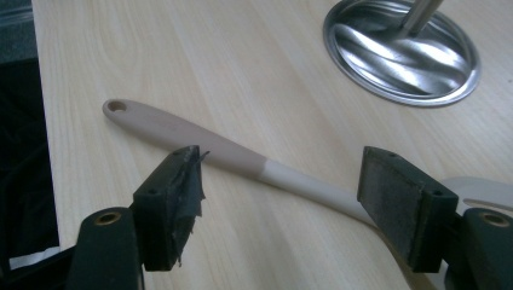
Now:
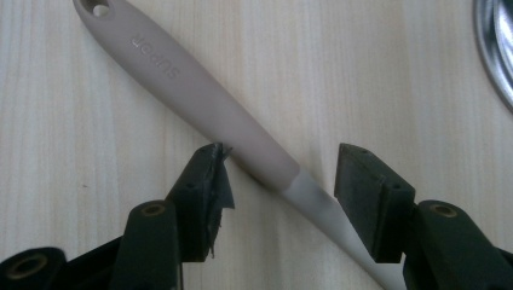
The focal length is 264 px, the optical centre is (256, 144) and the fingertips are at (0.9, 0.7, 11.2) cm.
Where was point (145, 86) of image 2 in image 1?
[158, 143]
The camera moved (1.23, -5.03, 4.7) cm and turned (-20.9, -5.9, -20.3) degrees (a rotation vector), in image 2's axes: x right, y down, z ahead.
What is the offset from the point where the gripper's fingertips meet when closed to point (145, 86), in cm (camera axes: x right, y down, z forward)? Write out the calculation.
In image 1: (158, 143)
Lens distortion: small
Corrected for the turn = (158, 143) rotated by (20.9, 5.9, 20.3) degrees = (204, 13)
Disparity in y = 13 - 86 = -73 px
Pixels from centre = 13 - 144 = -131 px
Depth = (focal length * move down - pixels from centre * move ahead) / disparity = (264 * (-5.03) - (-131) * 4.7) / (-73) = (-1327.92 - (-615.7)) / (-73) = -712.22 / (-73) = 9.8 cm
Right of the camera = (x - centre x) * depth / focal length = (145 - 256) * 9.8 / 264 = -4.1 cm
Down from the camera = (y - centre y) * depth / focal length = (86 - 144) * 9.8 / 264 = -2.2 cm
Offset = (right, down, depth) - fingertips = (-4.1, -2.2, 9.8) - (0.9, 0.7, 11.2) = (-5.0, -2.9, -1.4) cm
Between the fingers? no
